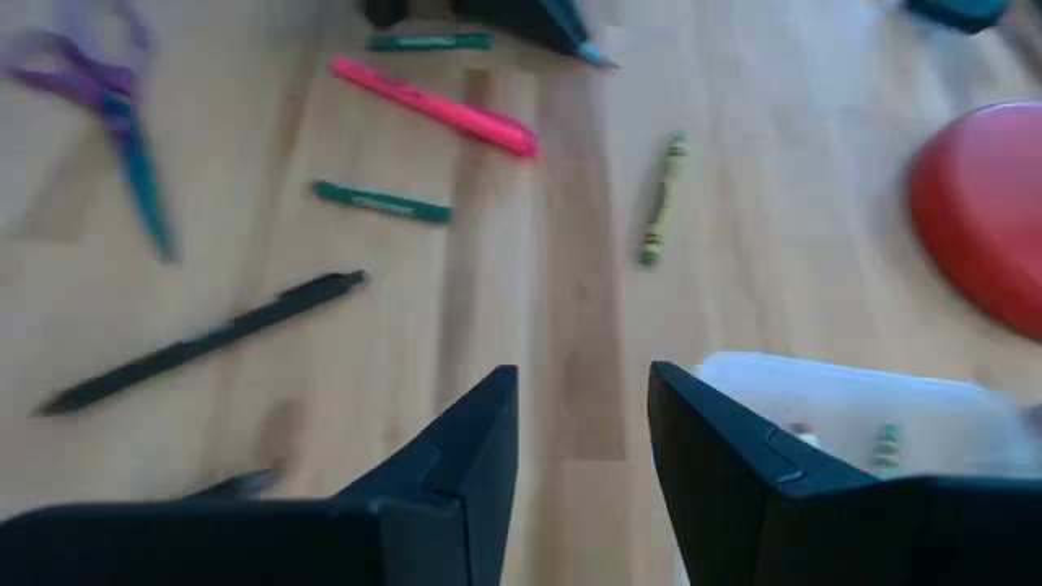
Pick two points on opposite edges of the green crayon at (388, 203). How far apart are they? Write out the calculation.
Physical size ≈ 7.5 cm
Opposite edges: (311, 187), (450, 217)
Apparent size = √((450 − 311)² + (217 − 187)²) = 142 px
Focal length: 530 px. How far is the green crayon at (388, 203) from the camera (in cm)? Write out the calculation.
Distance = focal length × physical size ÷ apparent size = 530 × 7.5 ÷ 142 = 28.0 cm
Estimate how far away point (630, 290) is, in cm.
26.8
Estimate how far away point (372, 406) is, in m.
0.237
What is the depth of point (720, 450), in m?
0.070
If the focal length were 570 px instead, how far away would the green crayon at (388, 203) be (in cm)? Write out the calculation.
Distance = focal length × physical size ÷ apparent size = 570 × 7.5 ÷ 142 = 30.1 cm
